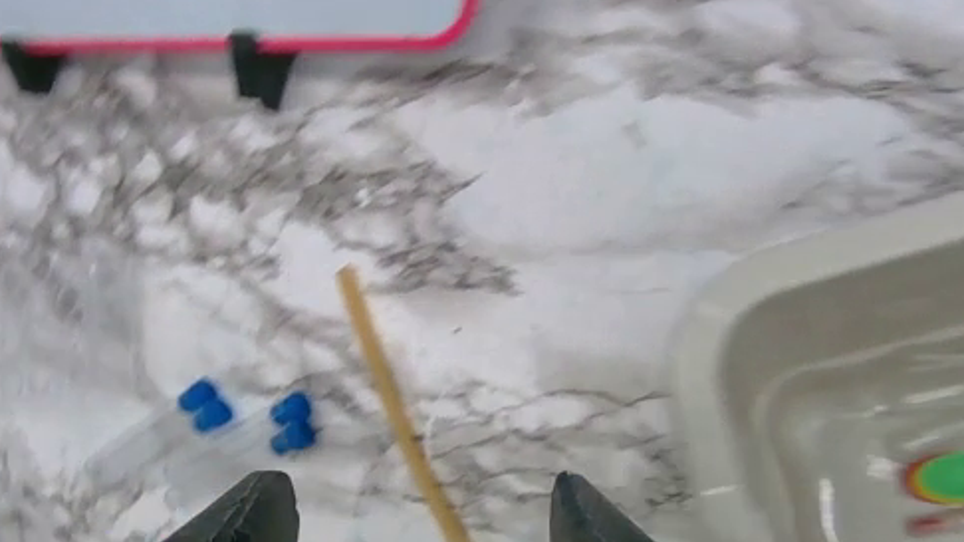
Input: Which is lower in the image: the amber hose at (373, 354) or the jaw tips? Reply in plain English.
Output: In the image, the jaw tips appear lower than the amber hose at (373, 354).
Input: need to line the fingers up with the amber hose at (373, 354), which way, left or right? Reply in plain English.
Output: The lateral correction needed for the amber hose at (373, 354) is to the left.
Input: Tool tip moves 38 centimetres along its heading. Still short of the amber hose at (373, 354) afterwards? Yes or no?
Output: No.
